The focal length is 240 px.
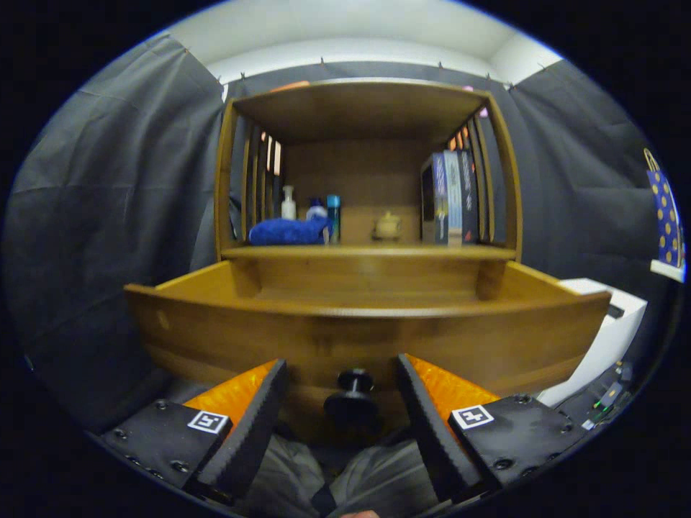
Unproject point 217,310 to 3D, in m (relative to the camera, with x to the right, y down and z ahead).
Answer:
(-0.092, 0.042, 0.149)

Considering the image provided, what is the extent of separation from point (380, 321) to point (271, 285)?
43.0cm

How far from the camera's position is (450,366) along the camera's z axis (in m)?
0.14

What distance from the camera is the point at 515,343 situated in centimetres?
13.6

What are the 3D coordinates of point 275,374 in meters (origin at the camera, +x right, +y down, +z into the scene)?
(-0.041, 0.078, 0.119)

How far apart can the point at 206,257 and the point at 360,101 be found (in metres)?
1.06

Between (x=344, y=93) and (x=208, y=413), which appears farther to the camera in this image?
(x=344, y=93)

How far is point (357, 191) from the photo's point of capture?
0.74 m

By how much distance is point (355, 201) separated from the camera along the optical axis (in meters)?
0.75

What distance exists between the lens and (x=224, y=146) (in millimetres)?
392

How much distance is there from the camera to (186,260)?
0.95 meters

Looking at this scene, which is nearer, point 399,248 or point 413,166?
point 399,248

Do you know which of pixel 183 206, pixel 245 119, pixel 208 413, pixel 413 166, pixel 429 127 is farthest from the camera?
pixel 183 206

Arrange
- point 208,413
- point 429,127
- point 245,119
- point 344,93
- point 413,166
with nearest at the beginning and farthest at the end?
point 208,413 < point 344,93 < point 245,119 < point 429,127 < point 413,166

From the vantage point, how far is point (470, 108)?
41.0 centimetres

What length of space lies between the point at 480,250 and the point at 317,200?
498 millimetres

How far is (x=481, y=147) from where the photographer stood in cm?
43.4

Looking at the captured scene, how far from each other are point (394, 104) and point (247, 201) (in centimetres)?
45.8

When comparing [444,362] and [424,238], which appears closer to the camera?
[444,362]

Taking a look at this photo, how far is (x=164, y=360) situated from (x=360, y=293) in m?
0.40

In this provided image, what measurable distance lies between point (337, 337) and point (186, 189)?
1.19m

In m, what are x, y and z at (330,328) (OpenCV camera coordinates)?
(-0.009, 0.050, 0.142)

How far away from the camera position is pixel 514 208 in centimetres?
35.0
